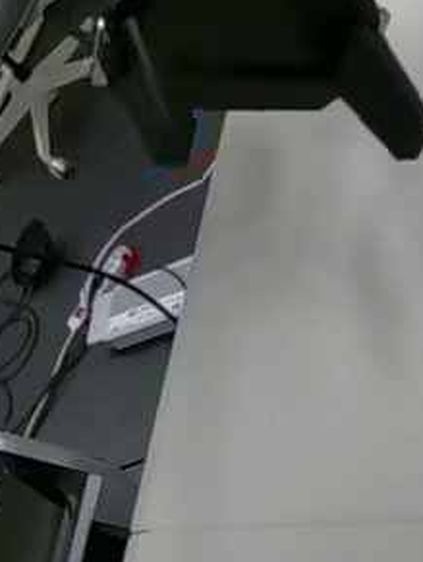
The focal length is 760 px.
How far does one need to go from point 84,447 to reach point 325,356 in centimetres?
131.4

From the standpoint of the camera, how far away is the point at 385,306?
1.252 ft

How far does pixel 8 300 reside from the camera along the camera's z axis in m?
2.122

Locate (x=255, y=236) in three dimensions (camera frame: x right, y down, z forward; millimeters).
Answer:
(28, -28, 472)

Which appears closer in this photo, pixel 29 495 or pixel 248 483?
pixel 248 483

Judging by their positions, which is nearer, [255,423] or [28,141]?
[255,423]

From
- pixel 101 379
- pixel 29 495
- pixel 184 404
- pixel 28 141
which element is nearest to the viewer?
pixel 184 404

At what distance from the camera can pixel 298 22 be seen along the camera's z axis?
30.4 centimetres

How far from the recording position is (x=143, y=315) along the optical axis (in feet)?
5.419

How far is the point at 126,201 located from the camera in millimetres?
2036

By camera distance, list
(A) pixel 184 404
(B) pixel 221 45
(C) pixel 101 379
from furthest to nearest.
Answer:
(C) pixel 101 379
(A) pixel 184 404
(B) pixel 221 45

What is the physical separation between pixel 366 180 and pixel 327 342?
4.09 inches

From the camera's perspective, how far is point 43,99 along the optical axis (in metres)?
2.363

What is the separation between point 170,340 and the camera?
1627 mm

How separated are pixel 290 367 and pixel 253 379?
0.077 feet

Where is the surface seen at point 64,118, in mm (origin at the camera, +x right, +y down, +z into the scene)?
(-483, -541, 2535)

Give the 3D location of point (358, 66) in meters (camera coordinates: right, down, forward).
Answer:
(0.063, -0.092, 0.314)

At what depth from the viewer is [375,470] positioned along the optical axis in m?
0.340

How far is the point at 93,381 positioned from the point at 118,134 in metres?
0.852

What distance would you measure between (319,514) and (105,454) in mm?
1276

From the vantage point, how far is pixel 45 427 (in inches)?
68.49

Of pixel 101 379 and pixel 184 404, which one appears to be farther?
pixel 101 379

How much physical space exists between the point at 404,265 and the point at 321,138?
130 mm
